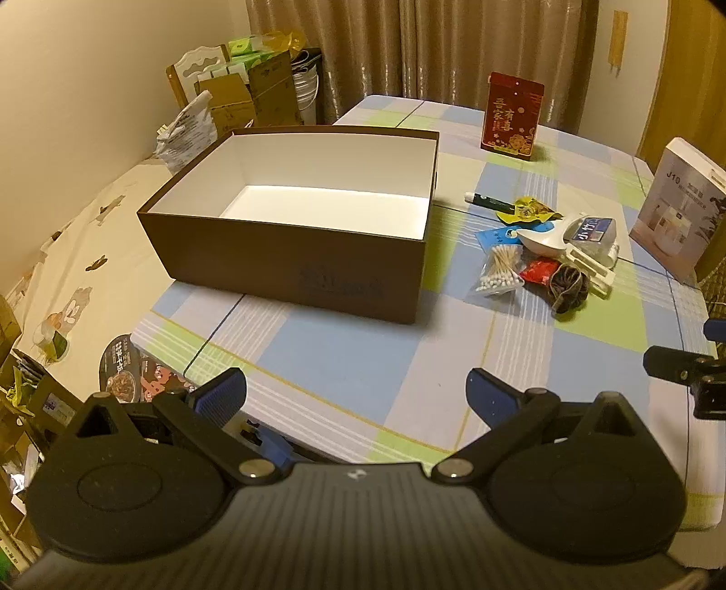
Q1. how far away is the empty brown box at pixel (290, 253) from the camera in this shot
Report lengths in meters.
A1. Relative to the camera, the empty brown box at pixel (290, 253) sits at a depth of 0.332 meters.

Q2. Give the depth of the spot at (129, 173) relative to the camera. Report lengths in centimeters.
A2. The camera sees the spot at (129, 173) at a depth of 134.8 centimeters.

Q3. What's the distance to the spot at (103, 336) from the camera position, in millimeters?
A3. The distance from the camera to the spot at (103, 336) is 731 millimeters.

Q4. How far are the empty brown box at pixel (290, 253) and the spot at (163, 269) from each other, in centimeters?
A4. The distance of the empty brown box at pixel (290, 253) from the spot at (163, 269) is about 73.6 centimeters.

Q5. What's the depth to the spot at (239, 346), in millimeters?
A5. The spot at (239, 346) appears at a camera distance of 359 millimeters.

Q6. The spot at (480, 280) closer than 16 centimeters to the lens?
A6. No

